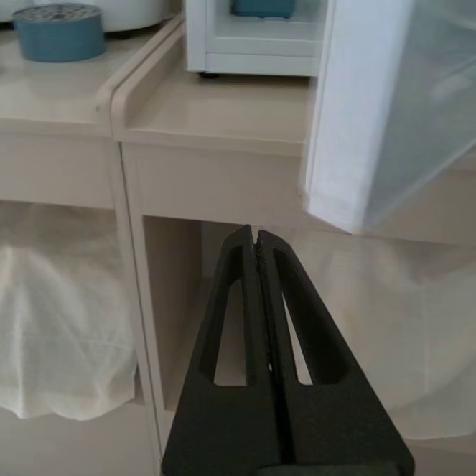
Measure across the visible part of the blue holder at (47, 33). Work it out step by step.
Real size ≈ 11.2 cm
Opposite edges: (18, 37), (102, 28)
Apparent size = √((102 - 18)² + (37 - 28)²) = 84 px
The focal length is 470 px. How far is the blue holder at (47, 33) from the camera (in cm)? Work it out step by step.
Depth = focal length × real size / apparent size = 470 × 11.2 / 84 = 62.7 cm
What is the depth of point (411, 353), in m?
0.705
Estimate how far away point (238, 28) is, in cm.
55.8
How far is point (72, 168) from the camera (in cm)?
51.2
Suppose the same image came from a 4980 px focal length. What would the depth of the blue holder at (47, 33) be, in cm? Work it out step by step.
Depth = focal length × real size / apparent size = 4980 × 11.2 / 84 = 664.0 cm
